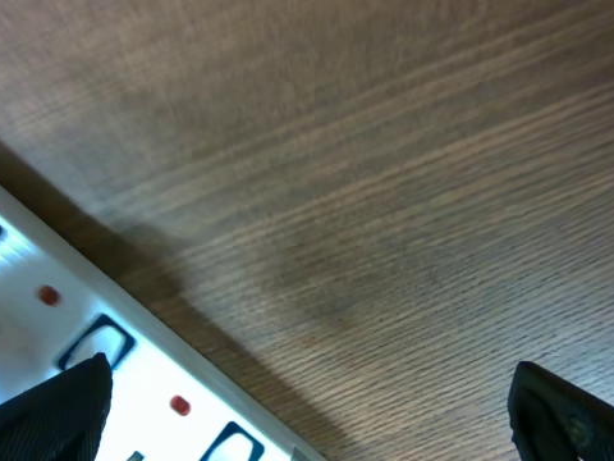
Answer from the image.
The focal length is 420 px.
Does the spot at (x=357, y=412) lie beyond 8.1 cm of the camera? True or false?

True

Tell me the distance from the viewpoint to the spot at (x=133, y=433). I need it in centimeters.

12.7

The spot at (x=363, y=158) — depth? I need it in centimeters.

14.7

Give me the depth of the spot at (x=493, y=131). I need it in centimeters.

14.6

